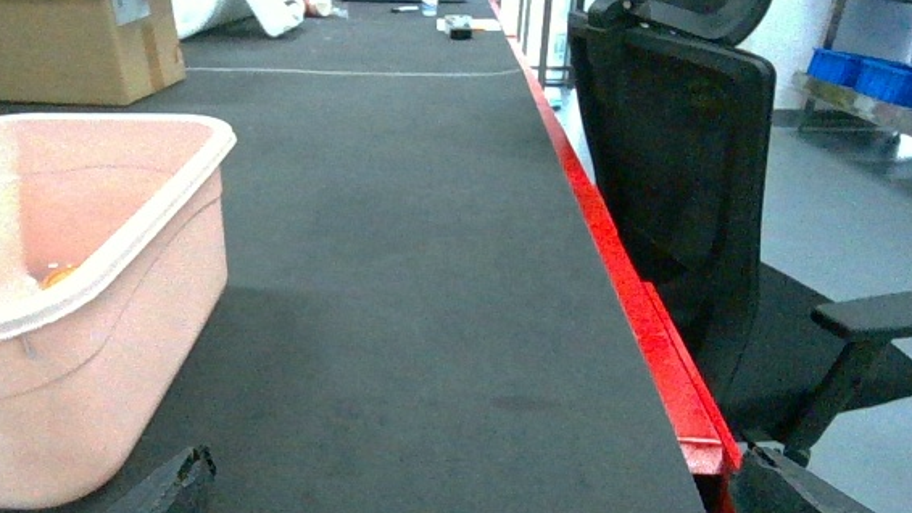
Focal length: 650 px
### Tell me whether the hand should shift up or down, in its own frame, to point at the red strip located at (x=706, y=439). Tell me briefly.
It's down.

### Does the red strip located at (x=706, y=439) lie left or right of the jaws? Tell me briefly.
I'm going with right.

